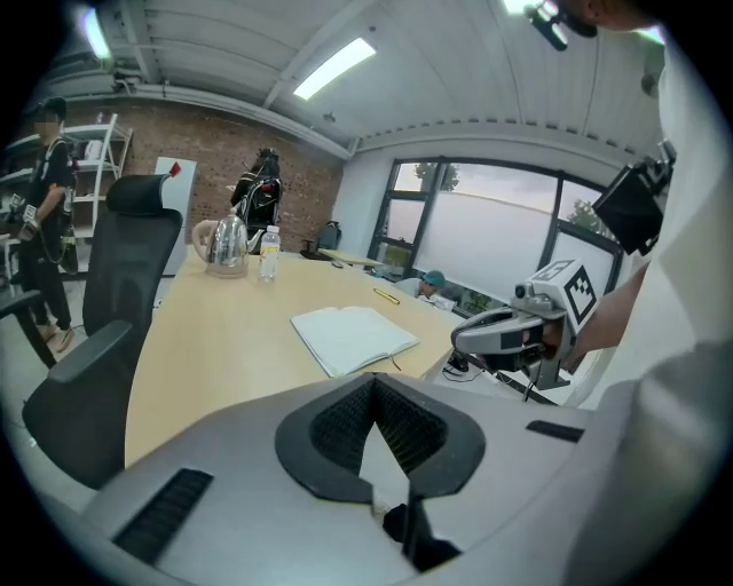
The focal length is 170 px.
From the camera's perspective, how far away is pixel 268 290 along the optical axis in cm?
50.9

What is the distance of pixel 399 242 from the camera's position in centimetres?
288.3

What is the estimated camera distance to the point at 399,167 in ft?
9.093

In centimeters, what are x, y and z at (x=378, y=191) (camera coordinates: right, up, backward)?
(13.7, 181.9, -284.3)

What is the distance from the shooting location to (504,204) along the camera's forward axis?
1.690 meters

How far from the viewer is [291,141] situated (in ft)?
7.692

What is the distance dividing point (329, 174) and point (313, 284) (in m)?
3.492

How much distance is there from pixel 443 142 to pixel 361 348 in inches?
122.03

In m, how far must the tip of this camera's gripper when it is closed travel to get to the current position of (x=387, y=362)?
0.270

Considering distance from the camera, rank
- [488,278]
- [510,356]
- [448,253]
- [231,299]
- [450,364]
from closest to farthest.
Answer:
[510,356] < [231,299] < [450,364] < [488,278] < [448,253]

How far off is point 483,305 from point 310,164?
3.781 metres

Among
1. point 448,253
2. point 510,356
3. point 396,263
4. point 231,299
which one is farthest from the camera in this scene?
point 396,263

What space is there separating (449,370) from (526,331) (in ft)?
5.548

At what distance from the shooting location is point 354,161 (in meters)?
3.107

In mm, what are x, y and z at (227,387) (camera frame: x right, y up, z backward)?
(-205, -136, -186)

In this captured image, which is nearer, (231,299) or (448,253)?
(231,299)

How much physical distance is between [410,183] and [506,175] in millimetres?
1535

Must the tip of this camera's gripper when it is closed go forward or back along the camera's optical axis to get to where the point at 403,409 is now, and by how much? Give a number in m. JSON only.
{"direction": "back", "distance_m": 0.037}

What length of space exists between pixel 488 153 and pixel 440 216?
3.708ft

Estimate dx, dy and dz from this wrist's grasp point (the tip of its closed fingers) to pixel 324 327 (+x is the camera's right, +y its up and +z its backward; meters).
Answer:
(-0.120, -0.032, -0.296)

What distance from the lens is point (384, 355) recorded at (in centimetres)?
36.3

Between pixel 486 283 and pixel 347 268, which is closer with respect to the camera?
pixel 347 268

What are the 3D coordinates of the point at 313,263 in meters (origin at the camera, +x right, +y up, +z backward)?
(-0.347, 0.174, -1.002)

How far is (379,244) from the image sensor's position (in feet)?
10.379

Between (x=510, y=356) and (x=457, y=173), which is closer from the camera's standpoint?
(x=510, y=356)

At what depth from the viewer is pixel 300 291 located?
1.892 ft

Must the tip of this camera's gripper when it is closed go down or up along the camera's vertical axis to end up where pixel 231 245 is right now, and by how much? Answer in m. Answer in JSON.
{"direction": "up", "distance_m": 0.216}
